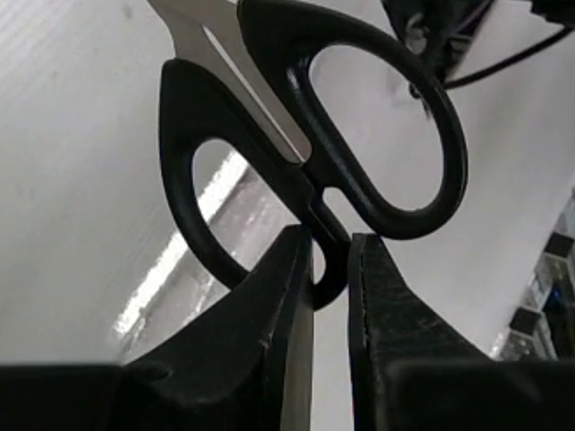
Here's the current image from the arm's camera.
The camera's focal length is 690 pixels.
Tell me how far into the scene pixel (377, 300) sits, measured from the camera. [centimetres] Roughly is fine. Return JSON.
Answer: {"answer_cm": 10}
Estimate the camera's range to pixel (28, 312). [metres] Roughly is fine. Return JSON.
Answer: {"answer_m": 0.30}
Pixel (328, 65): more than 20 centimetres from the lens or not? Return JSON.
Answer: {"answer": true}
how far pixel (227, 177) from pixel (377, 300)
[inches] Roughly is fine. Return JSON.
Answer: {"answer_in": 11}
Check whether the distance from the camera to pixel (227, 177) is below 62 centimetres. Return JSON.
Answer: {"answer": true}
